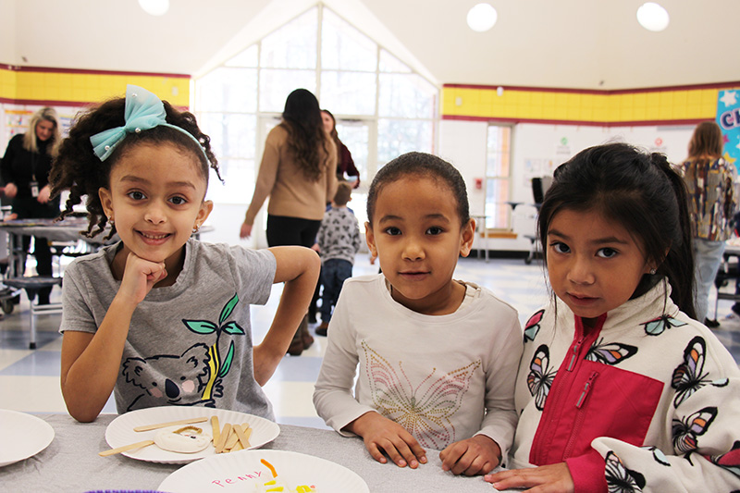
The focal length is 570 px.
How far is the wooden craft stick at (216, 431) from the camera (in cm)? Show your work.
Opposite edges: (212, 415), (215, 446)
Physical span ≈ 4.8 cm
Span in the image = √((215 - 212)² + (446 - 415)²) = 31 px
Depth = focal length · physical span / span in the image = 570 · 4.8 / 31 = 88.3 cm
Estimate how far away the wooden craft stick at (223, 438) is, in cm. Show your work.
Opposite edges: (228, 423), (217, 453)
Physical span ≈ 4.7 cm
Span in the image = √((228 - 217)² + (453 - 423)²) = 32 px
Depth = focal length · physical span / span in the image = 570 · 4.7 / 32 = 83.7 cm
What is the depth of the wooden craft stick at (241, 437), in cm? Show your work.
Opposite edges: (236, 424), (247, 448)
Physical span ≈ 4.0 cm
Span in the image = √((247 - 236)² + (448 - 424)²) = 26 px
Depth = focal length · physical span / span in the image = 570 · 4.0 / 26 = 87.7 cm
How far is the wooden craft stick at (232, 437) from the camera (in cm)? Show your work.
Opposite edges: (233, 426), (224, 451)
Physical span ≈ 4.0 cm
Span in the image = √((233 - 224)² + (451 - 426)²) = 27 px
Depth = focal length · physical span / span in the image = 570 · 4.0 / 27 = 84.4 cm
